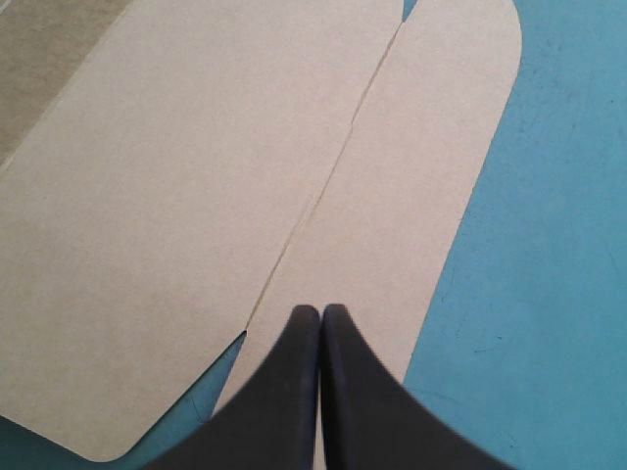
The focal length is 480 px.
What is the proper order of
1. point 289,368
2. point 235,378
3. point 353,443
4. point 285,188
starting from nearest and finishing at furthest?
point 353,443 < point 289,368 < point 235,378 < point 285,188

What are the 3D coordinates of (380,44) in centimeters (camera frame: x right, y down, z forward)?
(5.4, -13.3, 38.5)

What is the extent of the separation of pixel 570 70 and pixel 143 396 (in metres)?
0.397

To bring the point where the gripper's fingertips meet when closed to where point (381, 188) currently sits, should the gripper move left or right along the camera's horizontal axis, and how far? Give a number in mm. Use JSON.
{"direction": "right", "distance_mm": 48}

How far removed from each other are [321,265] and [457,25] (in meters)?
0.231

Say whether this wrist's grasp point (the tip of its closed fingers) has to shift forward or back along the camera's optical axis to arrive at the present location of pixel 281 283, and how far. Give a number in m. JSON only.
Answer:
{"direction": "forward", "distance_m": 0.192}

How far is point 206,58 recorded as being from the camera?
0.365 m

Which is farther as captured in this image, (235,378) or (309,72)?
(309,72)

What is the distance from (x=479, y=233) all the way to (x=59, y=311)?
0.279m

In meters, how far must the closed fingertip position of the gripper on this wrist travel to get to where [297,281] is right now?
0.194

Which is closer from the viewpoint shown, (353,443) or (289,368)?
(353,443)

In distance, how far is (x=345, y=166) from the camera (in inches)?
13.65

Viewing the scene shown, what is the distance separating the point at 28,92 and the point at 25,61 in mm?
26

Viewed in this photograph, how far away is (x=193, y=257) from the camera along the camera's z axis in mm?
316

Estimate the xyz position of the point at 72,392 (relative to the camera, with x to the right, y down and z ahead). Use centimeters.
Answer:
(-13.8, 10.4, 28.1)

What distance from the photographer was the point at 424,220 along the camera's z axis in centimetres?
33.9

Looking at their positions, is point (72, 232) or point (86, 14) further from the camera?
point (86, 14)

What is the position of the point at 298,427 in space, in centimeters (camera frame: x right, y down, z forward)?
(-0.2, 3.1, 7.0)

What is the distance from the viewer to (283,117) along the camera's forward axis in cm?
35.6

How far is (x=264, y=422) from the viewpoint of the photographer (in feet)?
0.233

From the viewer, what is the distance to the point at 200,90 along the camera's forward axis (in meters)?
0.357

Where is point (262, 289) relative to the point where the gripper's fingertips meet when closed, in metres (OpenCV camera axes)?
(-0.034, 0.018, 0.190)

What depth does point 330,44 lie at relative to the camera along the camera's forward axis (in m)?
0.381

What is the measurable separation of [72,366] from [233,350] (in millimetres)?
93

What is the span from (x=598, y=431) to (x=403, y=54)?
11.57 inches

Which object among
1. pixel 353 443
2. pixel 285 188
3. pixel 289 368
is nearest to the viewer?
pixel 353 443

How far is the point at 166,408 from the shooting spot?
28.3 cm
